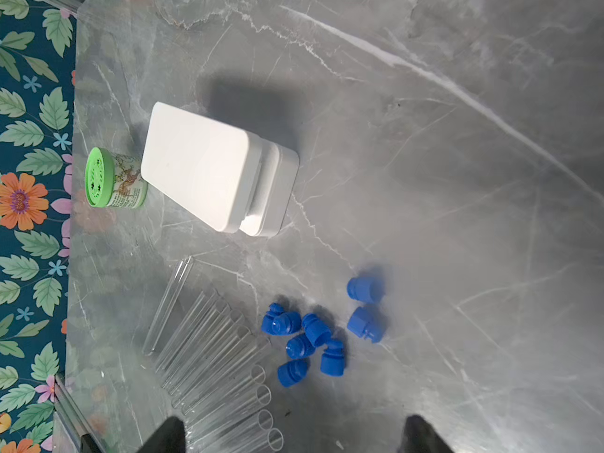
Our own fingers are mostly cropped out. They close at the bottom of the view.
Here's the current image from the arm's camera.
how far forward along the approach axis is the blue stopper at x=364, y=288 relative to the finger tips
Around 0.096 m to go.
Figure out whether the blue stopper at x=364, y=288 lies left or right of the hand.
From what I can see, right.
